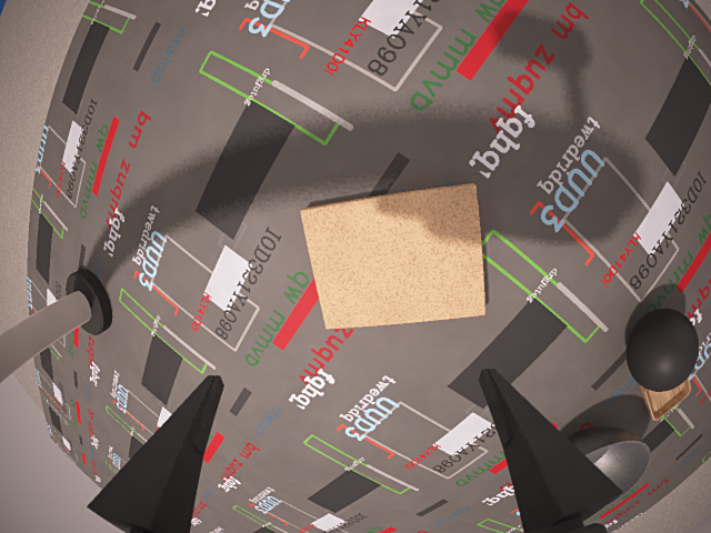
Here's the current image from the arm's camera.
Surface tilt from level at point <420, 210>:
0 deg
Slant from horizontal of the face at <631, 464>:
67 deg
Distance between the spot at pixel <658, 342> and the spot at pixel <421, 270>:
0.208 m
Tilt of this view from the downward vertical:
21 deg
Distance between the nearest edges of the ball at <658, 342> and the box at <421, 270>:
0.141 m
